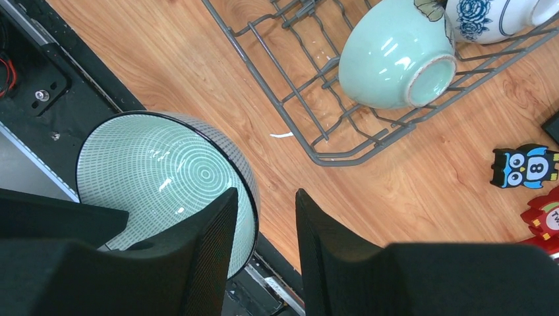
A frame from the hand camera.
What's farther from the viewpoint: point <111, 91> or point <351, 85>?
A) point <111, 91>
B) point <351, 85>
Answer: A)
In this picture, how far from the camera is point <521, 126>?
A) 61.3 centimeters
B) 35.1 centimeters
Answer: B)
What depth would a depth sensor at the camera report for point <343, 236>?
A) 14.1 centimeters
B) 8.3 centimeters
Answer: B)
